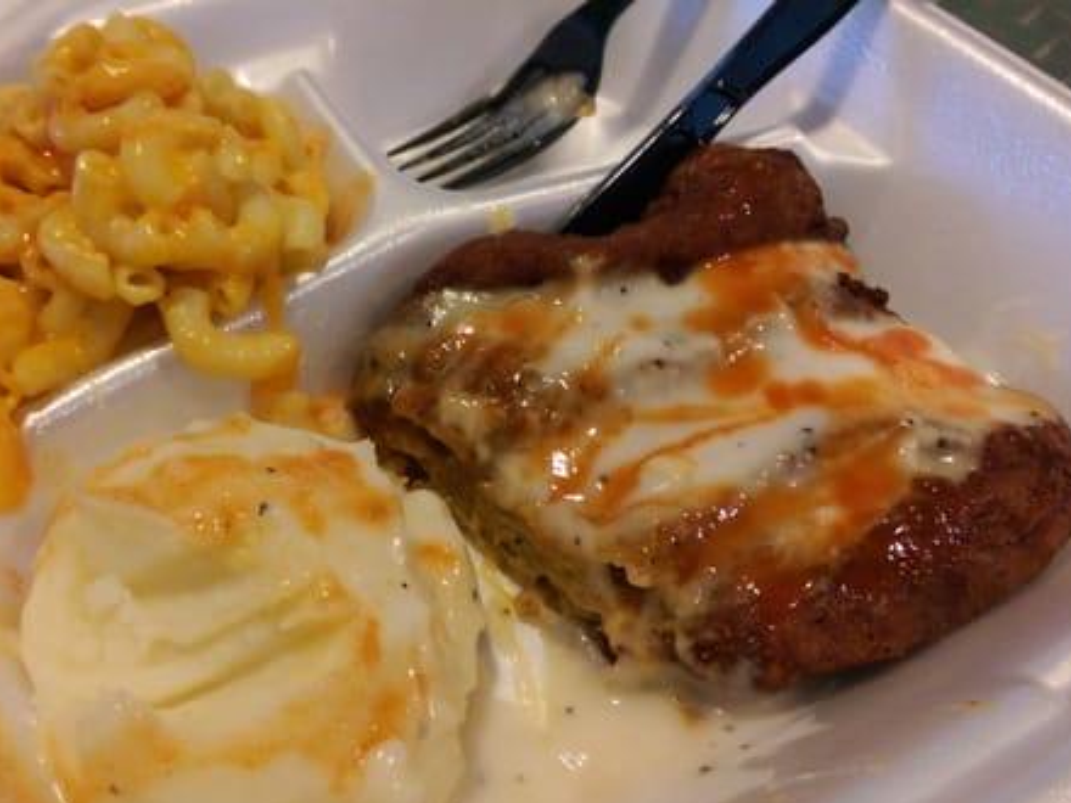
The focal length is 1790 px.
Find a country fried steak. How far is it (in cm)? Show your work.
Location: (719, 431)
Opposite edges: (383, 329), (1062, 541)
Apparent size = sqrt((1062 - 383)^2 + (541 - 329)^2) = 711 px
Actual size ≈ 12.0 cm
Distance = focal length * actual size / apparent size = 1790 * 12.0 / 711 = 30.2 cm
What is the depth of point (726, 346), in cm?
30.9
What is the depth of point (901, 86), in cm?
35.8
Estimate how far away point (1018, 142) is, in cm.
33.8
